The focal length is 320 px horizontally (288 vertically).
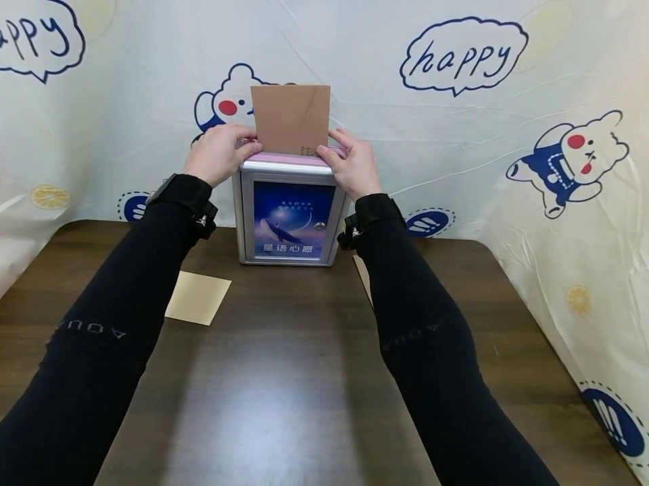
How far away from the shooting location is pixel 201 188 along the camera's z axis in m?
0.38

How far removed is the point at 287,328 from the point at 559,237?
1.815 feet

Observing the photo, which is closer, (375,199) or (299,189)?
(375,199)

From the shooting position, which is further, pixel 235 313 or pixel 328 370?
pixel 235 313

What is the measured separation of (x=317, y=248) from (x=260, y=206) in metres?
0.17

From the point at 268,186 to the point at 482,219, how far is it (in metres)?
0.58

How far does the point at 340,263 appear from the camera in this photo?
0.73m

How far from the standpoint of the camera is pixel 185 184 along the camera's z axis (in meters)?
0.37

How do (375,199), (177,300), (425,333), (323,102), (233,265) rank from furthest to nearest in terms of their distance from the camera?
(233,265) → (177,300) → (323,102) → (375,199) → (425,333)

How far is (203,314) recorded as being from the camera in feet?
1.86

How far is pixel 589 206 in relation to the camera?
0.55m

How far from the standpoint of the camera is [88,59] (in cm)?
43.5

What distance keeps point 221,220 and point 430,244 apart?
0.54 m

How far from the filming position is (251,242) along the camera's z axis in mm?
619

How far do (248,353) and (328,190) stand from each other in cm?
33.3

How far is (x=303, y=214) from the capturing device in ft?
1.86

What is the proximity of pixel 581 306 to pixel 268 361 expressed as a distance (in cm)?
53.5

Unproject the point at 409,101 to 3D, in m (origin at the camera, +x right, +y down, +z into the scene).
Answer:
(0.139, -0.260, 0.522)

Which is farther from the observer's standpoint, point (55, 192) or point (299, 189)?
point (55, 192)

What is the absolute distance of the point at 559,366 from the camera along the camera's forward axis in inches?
23.71

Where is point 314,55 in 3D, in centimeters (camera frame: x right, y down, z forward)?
(-1.4, -30.8, 46.2)

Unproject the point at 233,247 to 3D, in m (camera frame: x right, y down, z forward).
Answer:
(-0.208, 0.011, 0.717)

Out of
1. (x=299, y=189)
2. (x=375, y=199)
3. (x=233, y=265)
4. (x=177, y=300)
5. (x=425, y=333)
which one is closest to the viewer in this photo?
(x=425, y=333)
